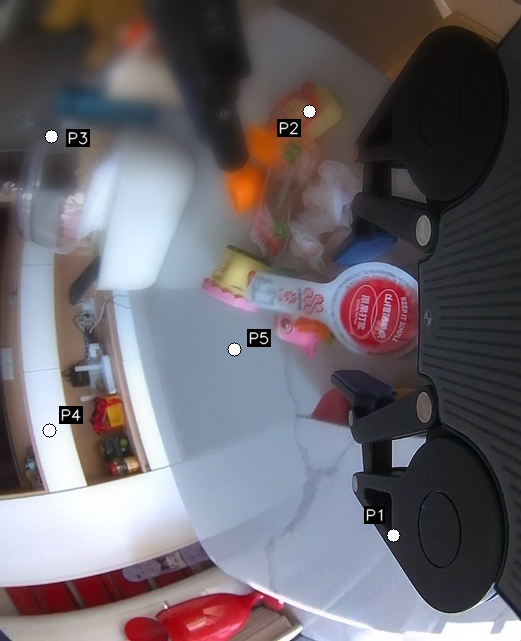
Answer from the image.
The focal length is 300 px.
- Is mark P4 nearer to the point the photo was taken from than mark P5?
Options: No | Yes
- No
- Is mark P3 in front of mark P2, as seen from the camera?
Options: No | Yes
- No
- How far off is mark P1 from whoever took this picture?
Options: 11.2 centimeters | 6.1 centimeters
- 6.1 centimeters
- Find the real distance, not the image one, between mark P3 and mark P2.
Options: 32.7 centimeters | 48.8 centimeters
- 48.8 centimeters
